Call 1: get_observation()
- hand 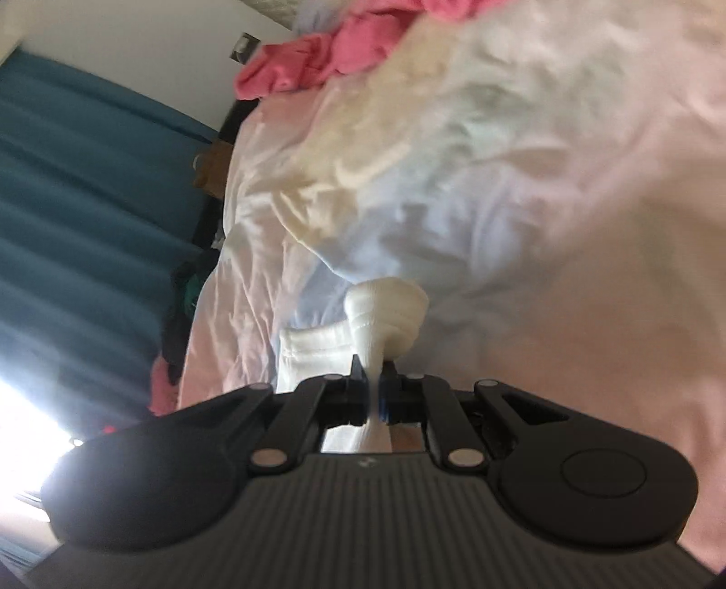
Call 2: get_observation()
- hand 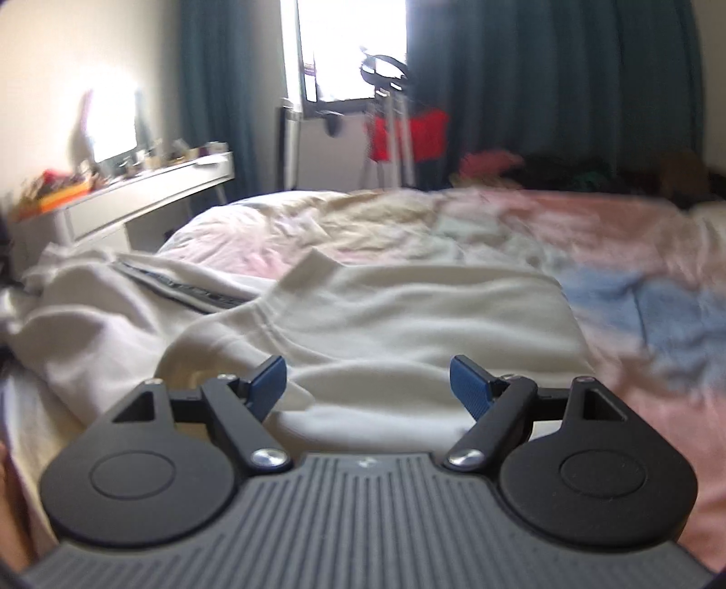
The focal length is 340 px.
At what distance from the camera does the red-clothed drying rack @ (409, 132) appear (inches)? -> about 46.6 inches
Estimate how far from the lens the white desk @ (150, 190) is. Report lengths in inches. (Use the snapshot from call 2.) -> about 47.9 inches
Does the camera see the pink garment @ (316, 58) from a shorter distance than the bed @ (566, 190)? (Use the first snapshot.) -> no
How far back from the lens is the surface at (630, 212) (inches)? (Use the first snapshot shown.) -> about 5.8 inches
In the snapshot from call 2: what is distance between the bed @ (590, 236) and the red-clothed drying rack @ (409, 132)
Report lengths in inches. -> about 35.8 inches
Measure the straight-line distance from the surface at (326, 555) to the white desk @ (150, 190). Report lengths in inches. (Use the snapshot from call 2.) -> about 62.9 inches
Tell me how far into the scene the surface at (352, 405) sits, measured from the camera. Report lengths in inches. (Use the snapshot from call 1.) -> about 3.7 inches
